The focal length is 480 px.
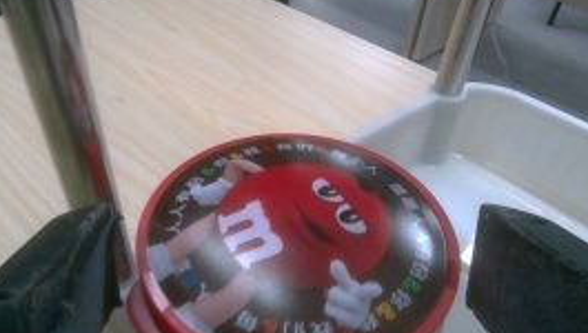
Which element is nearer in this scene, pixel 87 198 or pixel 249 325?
pixel 249 325

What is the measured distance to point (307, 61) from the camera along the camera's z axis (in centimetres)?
38.2

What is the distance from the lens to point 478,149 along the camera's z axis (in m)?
0.23

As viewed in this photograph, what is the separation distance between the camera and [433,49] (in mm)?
1576

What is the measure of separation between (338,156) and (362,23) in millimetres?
1692

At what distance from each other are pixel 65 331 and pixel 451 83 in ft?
0.61

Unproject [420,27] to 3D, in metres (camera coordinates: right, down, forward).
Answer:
(0.370, -0.409, 1.501)

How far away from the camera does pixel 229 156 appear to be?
0.09 m

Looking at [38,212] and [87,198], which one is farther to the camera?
[38,212]

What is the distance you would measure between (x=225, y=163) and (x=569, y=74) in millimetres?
1785

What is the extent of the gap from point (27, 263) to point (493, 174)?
21.1 cm

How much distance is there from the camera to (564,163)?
0.693 ft

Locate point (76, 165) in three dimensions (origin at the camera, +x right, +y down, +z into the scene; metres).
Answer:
(-0.046, 0.000, 0.099)

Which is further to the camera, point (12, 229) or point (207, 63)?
point (207, 63)

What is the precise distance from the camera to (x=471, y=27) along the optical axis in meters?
0.20

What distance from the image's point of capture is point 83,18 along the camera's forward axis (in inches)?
16.27

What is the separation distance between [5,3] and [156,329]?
59mm

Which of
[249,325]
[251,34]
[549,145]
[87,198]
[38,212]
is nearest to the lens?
[249,325]

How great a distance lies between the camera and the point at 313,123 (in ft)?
1.05

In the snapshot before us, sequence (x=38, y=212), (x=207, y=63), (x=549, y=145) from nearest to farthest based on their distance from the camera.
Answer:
1. (x=549, y=145)
2. (x=38, y=212)
3. (x=207, y=63)

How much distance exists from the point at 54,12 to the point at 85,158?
31 mm

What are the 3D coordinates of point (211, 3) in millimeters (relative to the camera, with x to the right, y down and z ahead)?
(-77, -151, 453)

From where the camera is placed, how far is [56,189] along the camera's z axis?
10.04 inches
